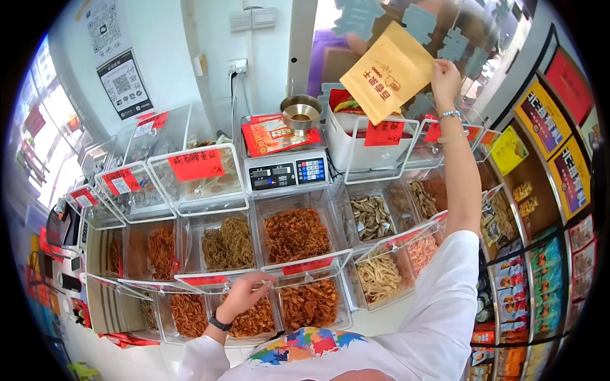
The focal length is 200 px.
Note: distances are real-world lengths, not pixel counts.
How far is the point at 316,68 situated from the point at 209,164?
94.2 centimetres

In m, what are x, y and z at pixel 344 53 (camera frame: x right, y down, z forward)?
(0.226, -0.802, 0.965)

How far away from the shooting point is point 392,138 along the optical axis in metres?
0.664

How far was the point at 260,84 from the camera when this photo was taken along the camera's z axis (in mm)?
799

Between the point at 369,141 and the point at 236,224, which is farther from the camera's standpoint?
the point at 236,224

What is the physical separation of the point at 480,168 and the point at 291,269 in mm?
1411

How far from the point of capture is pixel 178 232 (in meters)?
0.604

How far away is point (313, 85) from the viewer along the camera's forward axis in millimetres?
1134

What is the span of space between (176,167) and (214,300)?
57.1 centimetres

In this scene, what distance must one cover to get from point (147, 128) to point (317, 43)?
1.022 metres

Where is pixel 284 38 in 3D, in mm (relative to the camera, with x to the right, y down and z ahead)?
(-91, -603, 622)

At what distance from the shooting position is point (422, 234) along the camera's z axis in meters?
0.953

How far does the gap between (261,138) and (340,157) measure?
31.7cm

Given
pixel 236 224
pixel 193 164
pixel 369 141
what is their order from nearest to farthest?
pixel 193 164 < pixel 369 141 < pixel 236 224

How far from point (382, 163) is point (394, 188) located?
221mm

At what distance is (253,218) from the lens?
2.225 feet

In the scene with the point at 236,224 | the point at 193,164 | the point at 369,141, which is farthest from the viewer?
the point at 236,224

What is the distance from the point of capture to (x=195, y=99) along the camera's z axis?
62.2 centimetres

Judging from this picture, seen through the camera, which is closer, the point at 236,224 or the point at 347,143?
the point at 347,143

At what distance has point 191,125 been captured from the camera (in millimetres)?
719

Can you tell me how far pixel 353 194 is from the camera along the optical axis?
1.001 meters

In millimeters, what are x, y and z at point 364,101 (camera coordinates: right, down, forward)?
(164, -242, 501)
